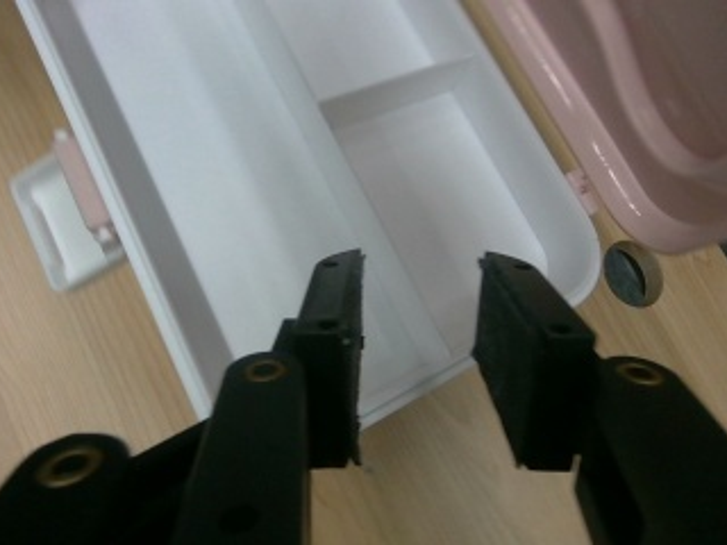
1. Let me know the depth of the lid located at <712, 103>. Give it in metres.
0.160 m
2. The lid located at <712, 103> from the spot at pixel <575, 235>, distance (metres)?
0.062 m
3. What depth would a depth sensor at the camera report for the spot at pixel <669, 405> (metres)?
0.063 m
4. Any idea how far the spot at pixel <609, 94> is from the spot at pixel <375, 148> (metres)?
0.094 m
5. what is distance of the spot at pixel <357, 478> to the camera
Give it in metres.
0.272 m
6. What distance separates the spot at pixel <609, 94> from the camera (metres)?
0.175 m
7. Give the depth of the spot at pixel <575, 235> relative to the camera. Give it in metres.
0.193 m
8. does the spot at pixel <151, 57> exceed 0.1 m in distance from the camera
True or false?
true
